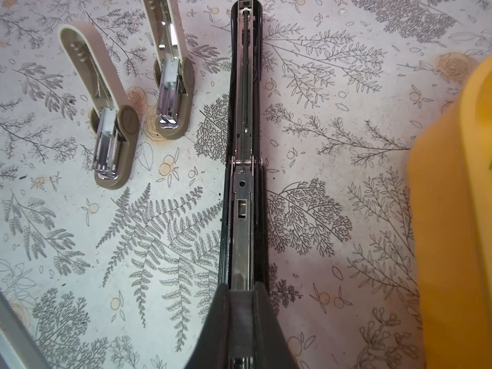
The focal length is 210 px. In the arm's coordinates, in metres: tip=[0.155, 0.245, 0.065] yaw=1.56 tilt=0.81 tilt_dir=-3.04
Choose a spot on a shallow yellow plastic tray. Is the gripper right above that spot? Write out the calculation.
Shallow yellow plastic tray: at (484, 330)
Going straight down, the gripper lands at: (239, 296)
Gap right in the image ≈ 0.095 m
Gap up in the image ≈ -0.010 m
Image right, in the arm's axes = (cos(yaw), sin(yaw)) = (cos(1.56), sin(1.56)) = (0.011, 1.000)
Image up, in the arm's axes = (-sin(yaw), cos(yaw)) = (-1.000, 0.011)
Move = gap right · image right + gap up · image up = 0.095 · (0.011, 1.000) + (-0.010) · (-1.000, 0.011) = (0.011, 0.095) m
New position = tip + move = (0.155, 0.245) + (0.011, 0.095) = (0.166, 0.340) m
Distance to move = √(0.011² + 0.095²) = 0.096 m
Lined up (within 0.02 m)? 0.096 ≥ 0.02, so no
